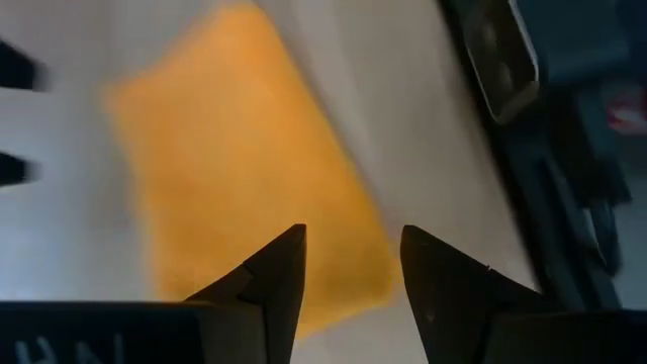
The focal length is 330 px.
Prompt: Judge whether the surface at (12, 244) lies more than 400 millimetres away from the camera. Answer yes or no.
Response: No.

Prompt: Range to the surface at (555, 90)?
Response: 109 millimetres.

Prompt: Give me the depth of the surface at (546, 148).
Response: 139 millimetres.

